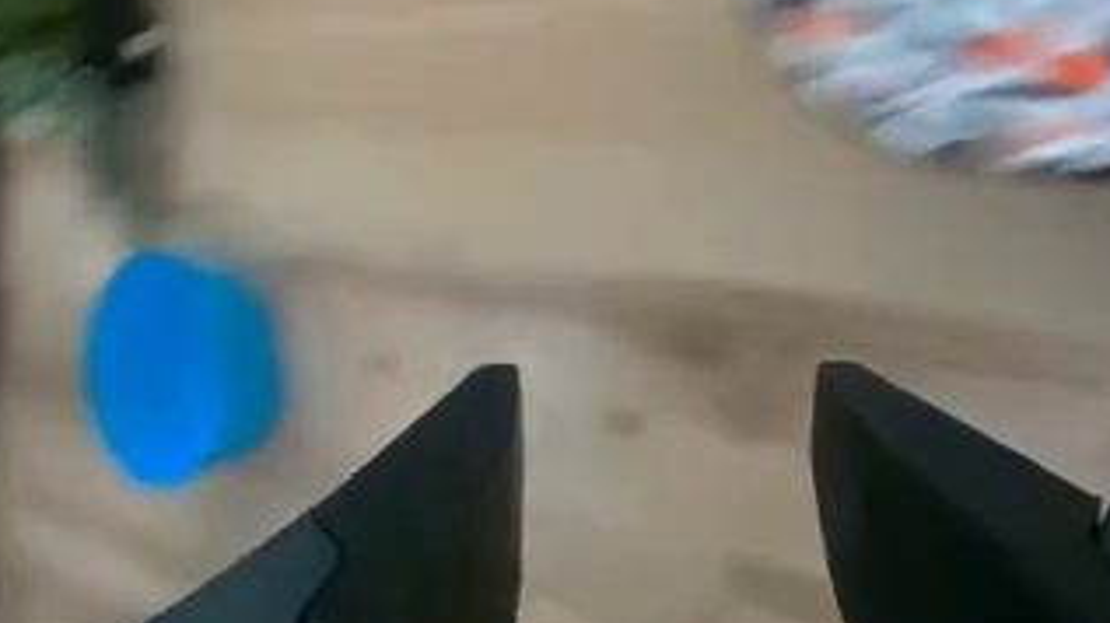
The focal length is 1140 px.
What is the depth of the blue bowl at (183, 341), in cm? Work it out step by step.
Real size ≈ 11.8 cm
Edge pixels: (129, 260), (229, 460)
Size in pixels = √((229 − 129)² + (460 − 260)²) = 224 px
Depth = focal length × real size ÷ size in pixels = 1140 × 11.8 ÷ 224 = 60.1 cm
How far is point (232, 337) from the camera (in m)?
0.56
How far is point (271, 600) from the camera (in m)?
0.06
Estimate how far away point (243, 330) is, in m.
0.57
